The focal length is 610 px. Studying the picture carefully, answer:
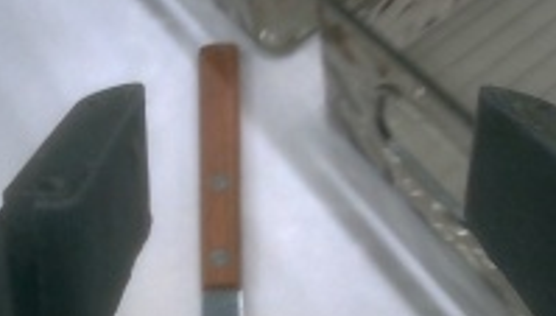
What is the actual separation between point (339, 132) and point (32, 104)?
0.423ft

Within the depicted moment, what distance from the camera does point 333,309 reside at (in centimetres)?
20.5

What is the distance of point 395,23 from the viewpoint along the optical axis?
228 mm

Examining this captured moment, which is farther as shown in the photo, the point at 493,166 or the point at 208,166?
the point at 208,166

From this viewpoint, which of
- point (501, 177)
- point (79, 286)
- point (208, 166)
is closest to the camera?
point (79, 286)

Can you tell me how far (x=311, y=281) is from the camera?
209 millimetres

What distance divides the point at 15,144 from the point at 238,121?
9.3cm

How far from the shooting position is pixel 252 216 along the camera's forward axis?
0.722ft

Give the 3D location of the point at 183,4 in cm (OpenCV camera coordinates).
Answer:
(-4.3, -6.9, 26.6)

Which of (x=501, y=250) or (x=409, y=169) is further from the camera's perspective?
(x=409, y=169)

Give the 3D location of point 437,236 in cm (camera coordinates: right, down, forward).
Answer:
(5.2, 2.5, 20.8)

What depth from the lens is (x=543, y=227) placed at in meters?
0.085

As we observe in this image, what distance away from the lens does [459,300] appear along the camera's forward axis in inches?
7.95

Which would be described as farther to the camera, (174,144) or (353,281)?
(174,144)

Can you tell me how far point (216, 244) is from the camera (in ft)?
0.677

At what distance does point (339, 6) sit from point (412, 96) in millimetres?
31

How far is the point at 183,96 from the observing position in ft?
0.805

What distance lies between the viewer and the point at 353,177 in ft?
0.731

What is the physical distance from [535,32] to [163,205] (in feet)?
0.522

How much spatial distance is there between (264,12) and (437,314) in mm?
119

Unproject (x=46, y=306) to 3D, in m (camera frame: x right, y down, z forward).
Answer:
(-0.026, 0.017, 0.070)

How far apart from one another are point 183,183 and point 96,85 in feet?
0.202

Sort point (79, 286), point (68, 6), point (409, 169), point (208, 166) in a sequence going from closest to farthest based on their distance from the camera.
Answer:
1. point (79, 286)
2. point (409, 169)
3. point (208, 166)
4. point (68, 6)
